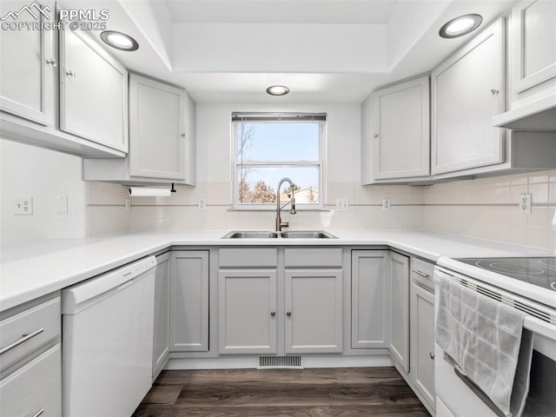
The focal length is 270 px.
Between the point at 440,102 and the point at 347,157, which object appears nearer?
the point at 440,102

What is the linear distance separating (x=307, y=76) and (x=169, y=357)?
7.33ft

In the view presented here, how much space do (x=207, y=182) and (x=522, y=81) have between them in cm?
222

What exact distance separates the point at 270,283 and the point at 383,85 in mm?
1753

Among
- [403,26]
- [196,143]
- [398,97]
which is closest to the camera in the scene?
[403,26]

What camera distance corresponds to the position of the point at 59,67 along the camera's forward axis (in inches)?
50.8

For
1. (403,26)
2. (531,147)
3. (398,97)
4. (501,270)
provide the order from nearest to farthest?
(501,270) → (531,147) → (403,26) → (398,97)

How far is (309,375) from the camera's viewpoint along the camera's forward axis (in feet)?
6.05

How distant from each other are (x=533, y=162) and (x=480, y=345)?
3.13ft

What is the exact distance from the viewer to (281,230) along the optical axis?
8.11 ft

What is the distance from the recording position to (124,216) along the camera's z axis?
7.83ft

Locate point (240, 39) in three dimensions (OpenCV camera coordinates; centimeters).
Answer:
(-27, -119, 191)

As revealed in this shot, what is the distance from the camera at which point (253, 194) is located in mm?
2619

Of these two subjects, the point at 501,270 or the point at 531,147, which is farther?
the point at 531,147

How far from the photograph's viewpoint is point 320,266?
1907mm

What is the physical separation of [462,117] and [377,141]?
686mm

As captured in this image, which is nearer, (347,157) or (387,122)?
(387,122)

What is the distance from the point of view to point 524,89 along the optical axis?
1175 mm

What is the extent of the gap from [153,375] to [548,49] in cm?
257

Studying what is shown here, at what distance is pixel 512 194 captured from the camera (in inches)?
63.5

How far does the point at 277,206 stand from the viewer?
2.43 metres

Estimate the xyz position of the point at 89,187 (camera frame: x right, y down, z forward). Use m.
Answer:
(-1.33, -0.15, 1.92)

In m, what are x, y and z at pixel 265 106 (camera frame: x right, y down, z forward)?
(-0.12, -0.95, 2.53)
